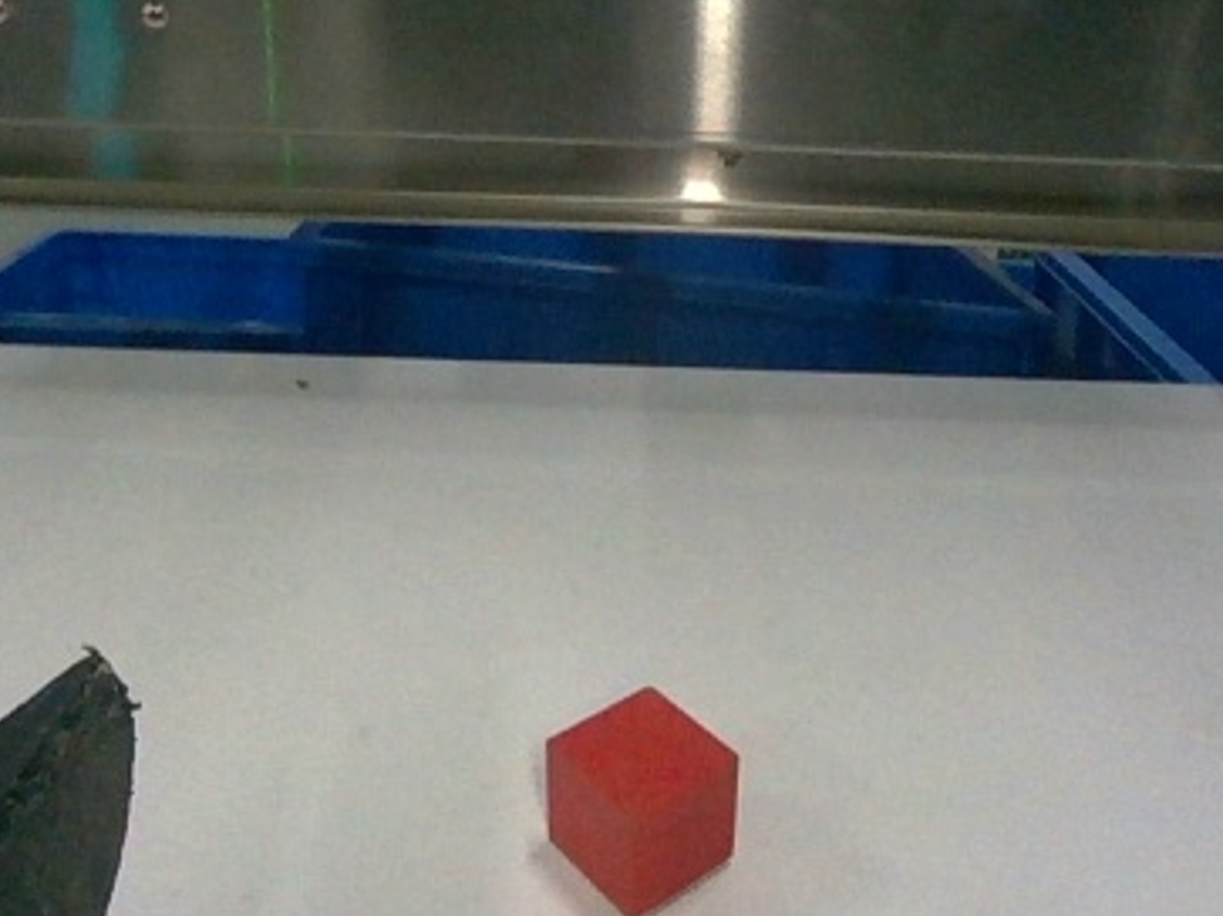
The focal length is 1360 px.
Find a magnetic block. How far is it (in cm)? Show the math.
Position in the image: (638, 803)
Opposite edges: (570, 724), (715, 870)
Size in pixels = sqrt((715 - 570)^2 + (870 - 724)^2) = 206 px
Actual size ≈ 5.2 cm
Distance from the camera = focal length * actual size / size in pixels = 1360 * 5.2 / 206 = 34.3 cm
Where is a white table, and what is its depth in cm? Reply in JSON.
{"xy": [985, 553], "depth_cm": 47.5}
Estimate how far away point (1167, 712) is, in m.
0.409
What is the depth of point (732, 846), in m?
0.347
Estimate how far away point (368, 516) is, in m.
0.476
